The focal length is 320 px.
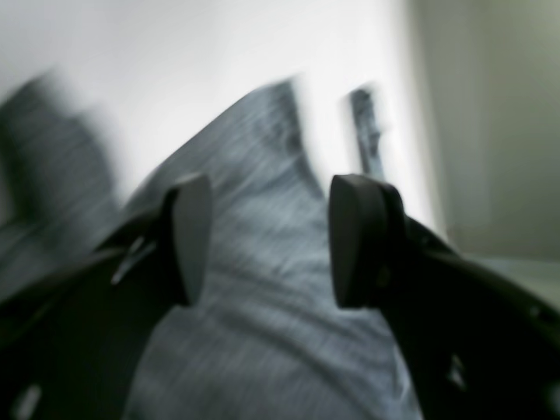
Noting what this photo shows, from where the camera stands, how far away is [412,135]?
57.7cm

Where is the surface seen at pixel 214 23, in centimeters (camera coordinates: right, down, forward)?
(-5.5, -15.7, 26.7)

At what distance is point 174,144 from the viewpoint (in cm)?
24.3

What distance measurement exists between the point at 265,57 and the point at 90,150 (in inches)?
7.50

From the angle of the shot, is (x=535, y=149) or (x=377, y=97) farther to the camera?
(x=535, y=149)

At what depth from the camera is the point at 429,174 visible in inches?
24.89

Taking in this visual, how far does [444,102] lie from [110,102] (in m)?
0.704

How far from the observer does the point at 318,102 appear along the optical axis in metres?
0.379

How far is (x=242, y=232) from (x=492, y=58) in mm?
634

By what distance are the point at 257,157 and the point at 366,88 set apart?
25.1 centimetres

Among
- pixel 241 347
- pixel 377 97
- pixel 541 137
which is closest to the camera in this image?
pixel 241 347

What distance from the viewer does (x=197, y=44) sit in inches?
10.05

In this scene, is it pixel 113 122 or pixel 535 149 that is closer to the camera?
pixel 113 122

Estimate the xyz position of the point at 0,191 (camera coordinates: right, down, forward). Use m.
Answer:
(-0.152, -0.010, 0.168)

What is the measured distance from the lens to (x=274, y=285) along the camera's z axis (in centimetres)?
31.2

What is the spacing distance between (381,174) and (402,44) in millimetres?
249

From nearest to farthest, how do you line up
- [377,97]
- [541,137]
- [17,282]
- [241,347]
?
[17,282], [241,347], [377,97], [541,137]

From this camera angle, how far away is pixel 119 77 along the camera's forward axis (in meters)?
0.213

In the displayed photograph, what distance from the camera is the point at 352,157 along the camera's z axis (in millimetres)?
432

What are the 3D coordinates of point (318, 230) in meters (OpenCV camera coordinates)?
(0.044, 0.023, 0.366)

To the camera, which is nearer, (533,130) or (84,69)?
(84,69)

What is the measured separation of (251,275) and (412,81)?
0.491m

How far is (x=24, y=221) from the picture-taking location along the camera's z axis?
0.573ft
